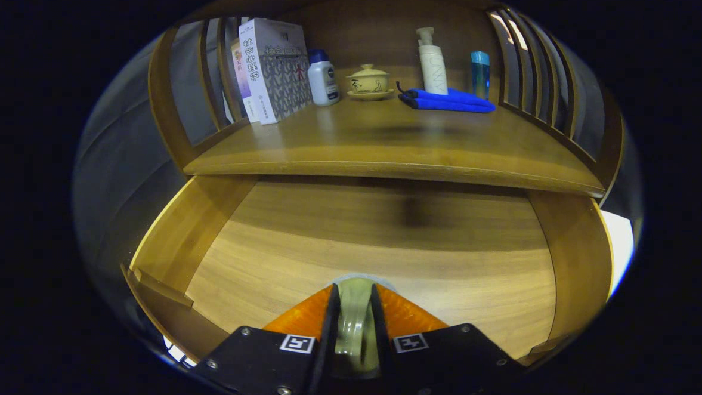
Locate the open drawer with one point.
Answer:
[384,250]

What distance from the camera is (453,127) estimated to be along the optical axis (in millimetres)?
174

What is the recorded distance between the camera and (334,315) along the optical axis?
0.094 meters

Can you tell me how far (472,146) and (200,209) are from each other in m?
0.351

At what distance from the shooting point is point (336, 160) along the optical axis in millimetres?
141

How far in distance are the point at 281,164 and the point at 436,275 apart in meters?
0.188

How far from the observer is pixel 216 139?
0.260m

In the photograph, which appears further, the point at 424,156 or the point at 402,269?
the point at 402,269

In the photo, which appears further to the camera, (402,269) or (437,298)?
(402,269)

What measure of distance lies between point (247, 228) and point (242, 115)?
242 millimetres

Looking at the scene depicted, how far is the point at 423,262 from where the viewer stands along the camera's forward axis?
0.599ft

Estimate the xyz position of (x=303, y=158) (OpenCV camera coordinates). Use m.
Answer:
(-0.038, -0.036, 0.152)

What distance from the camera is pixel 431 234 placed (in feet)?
0.680

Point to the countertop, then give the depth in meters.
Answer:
(384, 140), 0.159 meters

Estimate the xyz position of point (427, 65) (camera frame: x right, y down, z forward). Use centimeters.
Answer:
(13.2, -26.9, 24.6)

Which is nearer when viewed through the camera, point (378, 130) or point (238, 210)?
point (378, 130)

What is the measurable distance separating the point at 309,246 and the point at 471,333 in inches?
7.83

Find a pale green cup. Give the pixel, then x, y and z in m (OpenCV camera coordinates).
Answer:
[355,321], at (0.002, 0.089, 0.098)

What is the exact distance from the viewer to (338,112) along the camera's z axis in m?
0.259

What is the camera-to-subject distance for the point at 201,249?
0.751ft

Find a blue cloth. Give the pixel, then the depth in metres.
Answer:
[447,100], 0.225 metres
